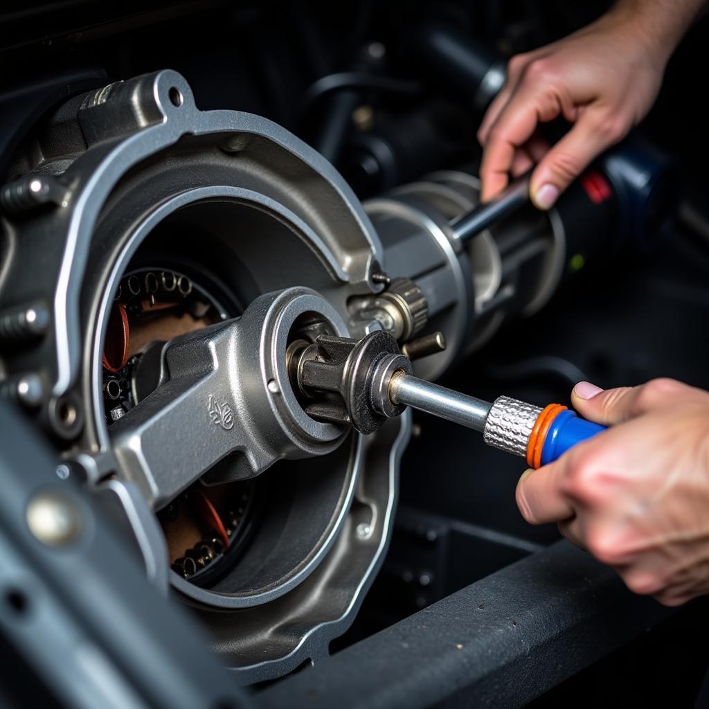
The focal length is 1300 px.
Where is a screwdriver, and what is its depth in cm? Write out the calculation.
Position in the image: (499, 419)
Edges: (388, 388), (599, 433)
Apparent span = sqrt((599 - 388)^2 + (433 - 388)^2) = 216 px
True span: about 12.4 cm
Depth = focal length * true span / apparent span = 1300 * 12.4 / 216 = 74.6 cm
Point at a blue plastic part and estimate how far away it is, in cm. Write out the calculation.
Position in the image: (566, 435)
Edges: (541, 452), (591, 421)
Apparent span = sqrt((591 - 541)^2 + (452 - 421)^2) = 59 px
True span: about 3.3 cm
Depth = focal length * true span / apparent span = 1300 * 3.3 / 59 = 72.7 cm
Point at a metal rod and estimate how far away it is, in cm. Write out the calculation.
Position in the image: (439, 401)
Edges: (389, 383), (486, 417)
Apparent span = sqrt((486 - 389)^2 + (417 - 383)^2) = 103 px
True span: about 6.1 cm
Depth = focal length * true span / apparent span = 1300 * 6.1 / 103 = 77.0 cm
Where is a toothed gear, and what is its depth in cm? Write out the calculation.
Position in the image: (408, 304)
Edges: (397, 277), (417, 331)
Apparent span = sqrt((417 - 397)^2 + (331 - 277)^2) = 58 px
True span: about 3.9 cm
Depth = focal length * true span / apparent span = 1300 * 3.9 / 58 = 87.4 cm
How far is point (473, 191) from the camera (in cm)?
106.2
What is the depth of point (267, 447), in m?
0.780
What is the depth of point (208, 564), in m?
0.836
